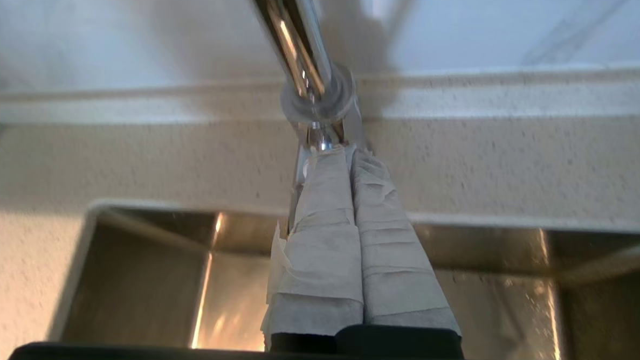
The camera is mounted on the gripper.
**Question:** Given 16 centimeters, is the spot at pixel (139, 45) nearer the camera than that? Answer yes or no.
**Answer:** No.

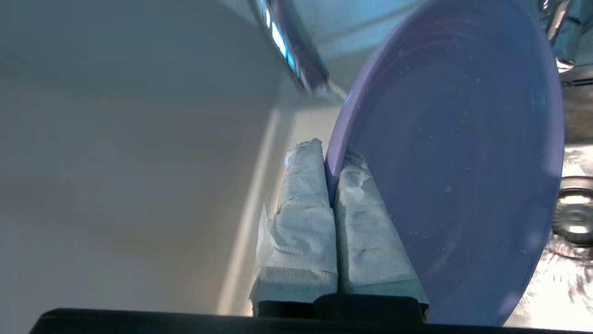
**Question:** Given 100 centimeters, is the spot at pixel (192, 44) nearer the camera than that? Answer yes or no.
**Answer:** Yes.

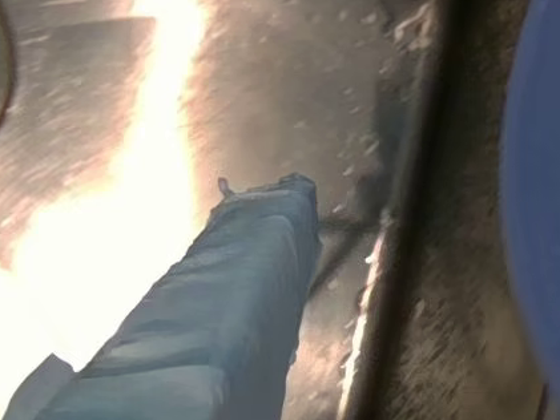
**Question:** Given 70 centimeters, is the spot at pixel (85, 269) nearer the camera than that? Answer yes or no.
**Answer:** Yes.

